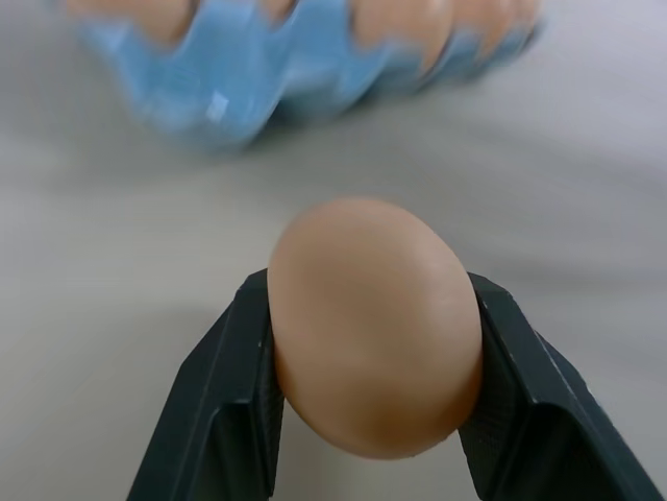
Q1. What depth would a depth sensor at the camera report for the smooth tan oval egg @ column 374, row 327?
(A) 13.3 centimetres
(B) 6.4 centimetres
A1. (B) 6.4 centimetres

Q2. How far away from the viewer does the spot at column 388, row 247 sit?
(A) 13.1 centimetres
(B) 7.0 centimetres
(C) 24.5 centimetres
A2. (B) 7.0 centimetres

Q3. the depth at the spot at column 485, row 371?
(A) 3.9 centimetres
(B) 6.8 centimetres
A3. (B) 6.8 centimetres

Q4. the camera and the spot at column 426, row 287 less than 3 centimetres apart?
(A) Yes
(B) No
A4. (B) No

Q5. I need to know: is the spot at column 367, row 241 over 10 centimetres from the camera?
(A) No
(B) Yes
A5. (A) No

